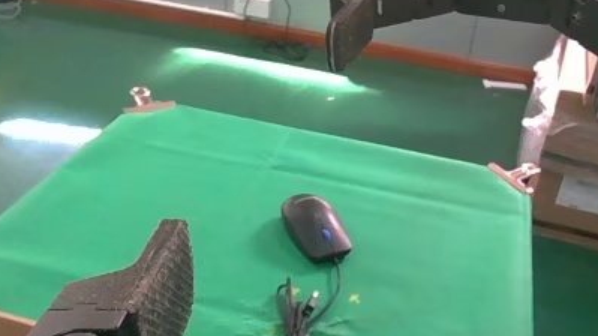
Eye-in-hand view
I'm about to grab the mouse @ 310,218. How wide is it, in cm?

Approximately 5.7 cm.

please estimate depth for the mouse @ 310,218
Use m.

Approximately 0.734 m.

